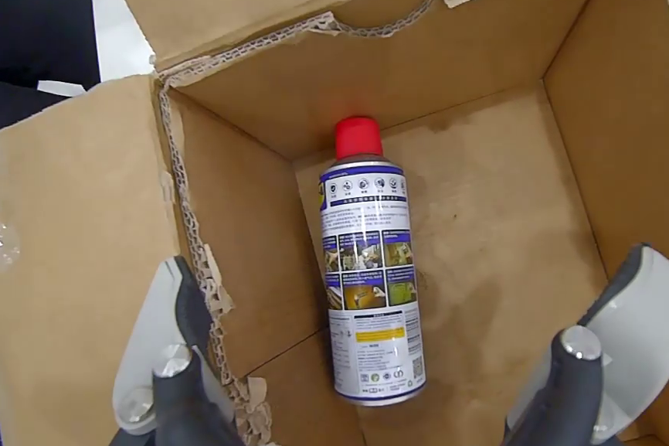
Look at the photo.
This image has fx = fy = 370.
The width across the spray can works out to 60 mm.
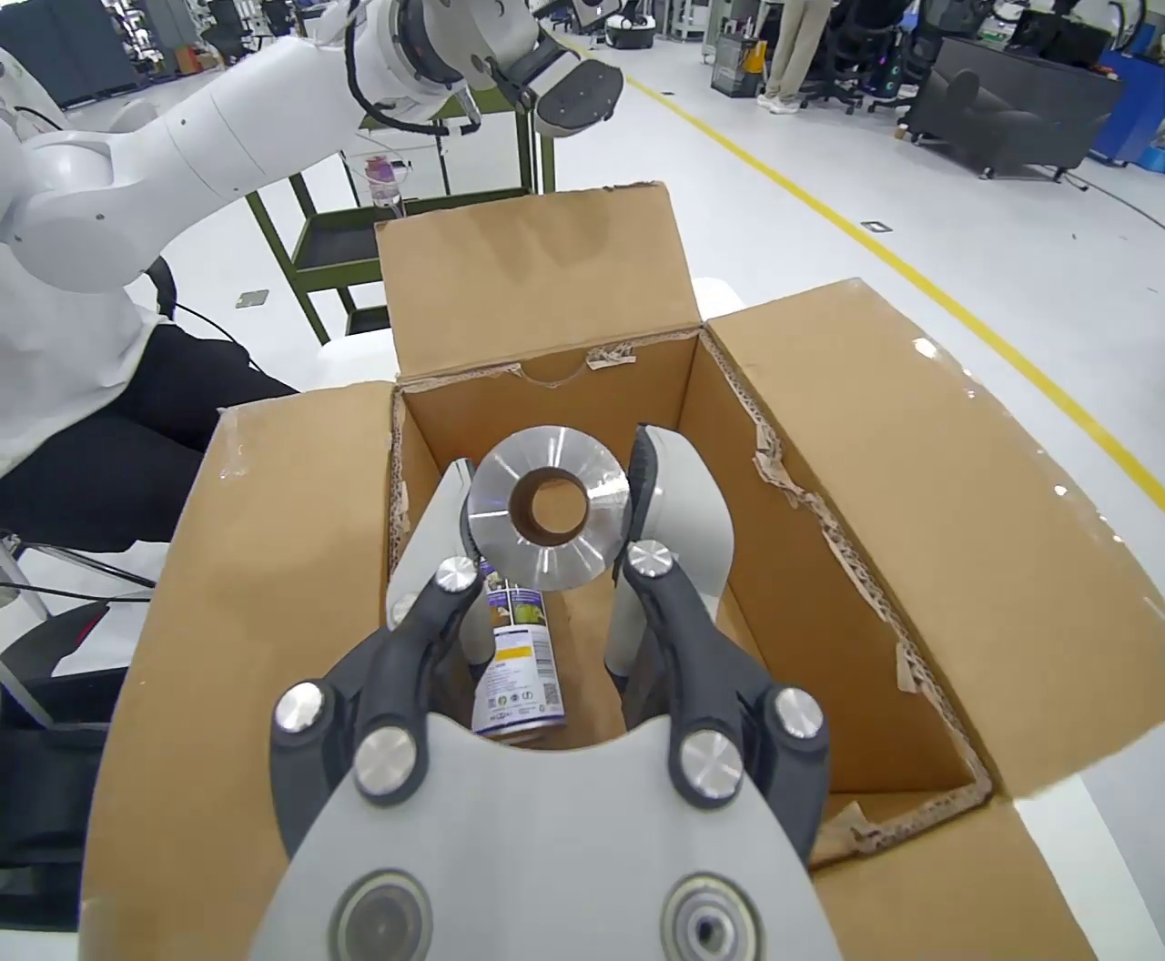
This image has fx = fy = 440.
The width across the silvery tape roll works out to 40 mm.
